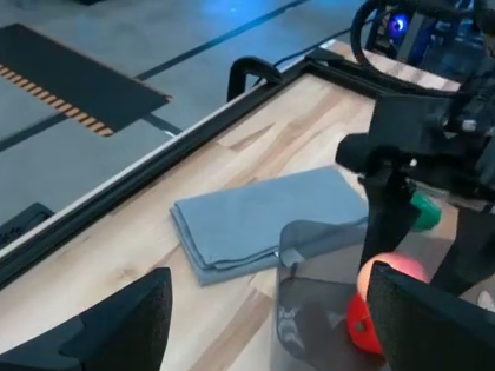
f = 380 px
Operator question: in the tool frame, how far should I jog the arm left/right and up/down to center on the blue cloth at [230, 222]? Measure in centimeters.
left: 1.4, then down: 10.5
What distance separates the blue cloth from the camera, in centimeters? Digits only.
45.0
